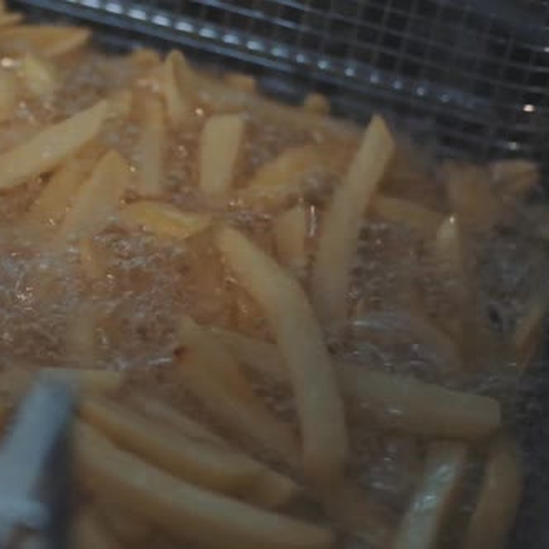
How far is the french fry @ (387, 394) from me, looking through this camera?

around 561 millimetres

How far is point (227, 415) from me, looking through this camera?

around 554 millimetres

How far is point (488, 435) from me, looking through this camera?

around 563 millimetres

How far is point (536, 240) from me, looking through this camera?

around 634 millimetres

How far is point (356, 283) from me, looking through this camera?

around 607 millimetres

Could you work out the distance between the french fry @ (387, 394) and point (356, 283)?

around 55 millimetres

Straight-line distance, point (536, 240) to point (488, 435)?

around 94 millimetres

